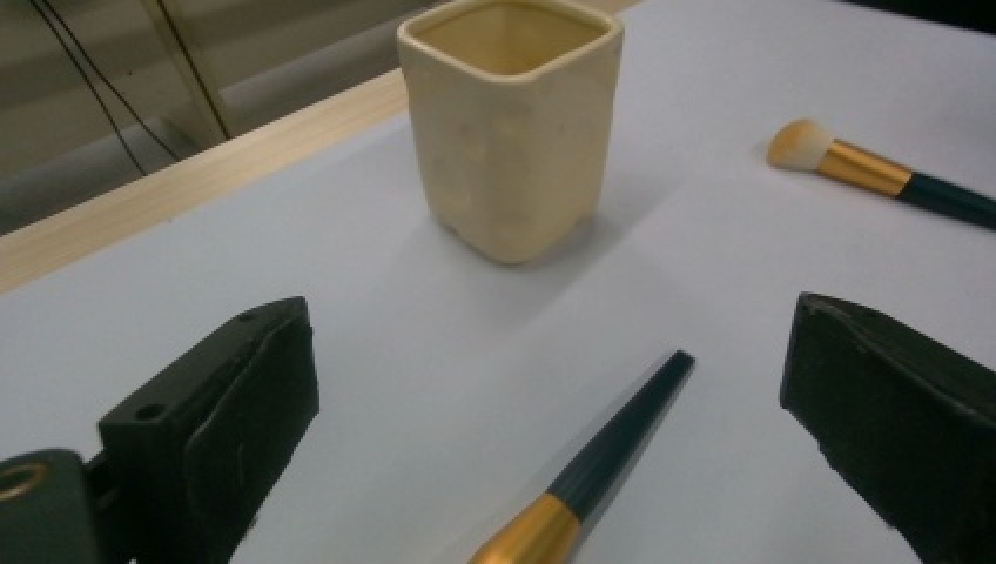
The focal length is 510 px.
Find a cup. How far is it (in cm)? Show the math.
Pixel: (510, 62)
Opposite edges: (414, 131), (609, 131)
Size in the image = 609 − 414 = 195 px
True size ≈ 9.5 cm
Depth = focal length × true size / size in the image = 510 × 9.5 / 195 = 24.8 cm
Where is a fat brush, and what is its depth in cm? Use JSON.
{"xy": [804, 149], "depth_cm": 31.0}
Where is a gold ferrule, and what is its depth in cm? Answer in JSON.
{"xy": [851, 165], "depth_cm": 30.3}
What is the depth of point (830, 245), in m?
0.279
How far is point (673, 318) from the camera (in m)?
0.249
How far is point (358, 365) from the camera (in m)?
0.237
